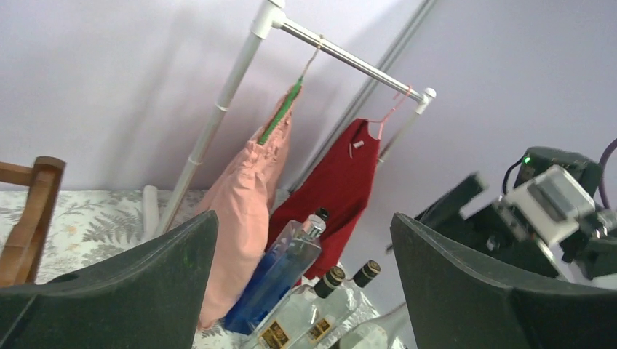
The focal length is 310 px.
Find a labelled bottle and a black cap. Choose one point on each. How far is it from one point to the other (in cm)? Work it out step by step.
Labelled bottle: at (294, 251), depth ≈ 53.7 cm
Black cap: at (367, 273), depth ≈ 57.8 cm
Offset across the image ≈ 14.2 cm
Depth offset = 57.8 − 53.7 = 4.1 cm
Straight-line distance = √(offset across the image² + depth offset²) = √(14.2² + 4.1²) = 14.8 cm
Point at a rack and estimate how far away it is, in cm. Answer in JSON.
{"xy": [271, 18], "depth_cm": 43.2}
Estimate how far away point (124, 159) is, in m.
0.703
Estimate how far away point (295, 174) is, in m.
1.183
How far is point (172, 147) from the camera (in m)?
0.757
